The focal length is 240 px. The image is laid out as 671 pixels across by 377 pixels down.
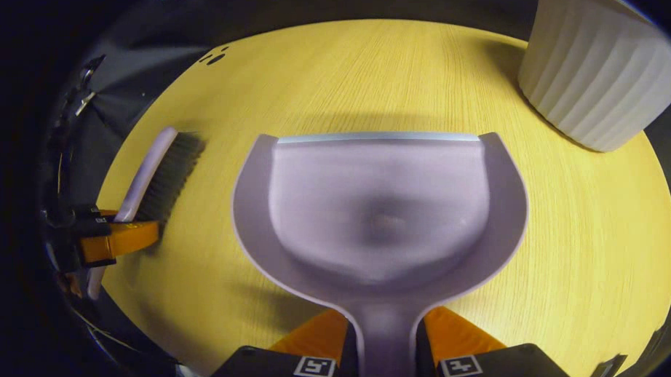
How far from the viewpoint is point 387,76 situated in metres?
0.261

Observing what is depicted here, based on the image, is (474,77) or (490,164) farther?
(474,77)

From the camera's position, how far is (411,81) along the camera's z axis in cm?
24.9

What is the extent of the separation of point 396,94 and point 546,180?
19.5 cm

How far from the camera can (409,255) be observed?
14.2cm

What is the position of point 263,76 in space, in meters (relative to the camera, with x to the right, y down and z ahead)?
(-0.127, -0.205, 0.327)

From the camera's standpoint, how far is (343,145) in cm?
17.6

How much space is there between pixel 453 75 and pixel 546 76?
4.96 inches

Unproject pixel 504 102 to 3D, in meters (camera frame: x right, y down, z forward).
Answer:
(0.194, -0.123, 0.207)

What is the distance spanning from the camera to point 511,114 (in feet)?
0.649

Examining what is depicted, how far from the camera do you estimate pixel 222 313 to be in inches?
6.94

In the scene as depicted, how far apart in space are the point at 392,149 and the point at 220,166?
0.200 meters

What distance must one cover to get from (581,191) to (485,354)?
0.752 feet

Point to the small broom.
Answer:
(159, 168)

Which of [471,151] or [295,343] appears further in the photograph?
[471,151]

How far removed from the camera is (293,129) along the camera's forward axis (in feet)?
0.818

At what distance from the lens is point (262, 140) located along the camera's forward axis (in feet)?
0.597
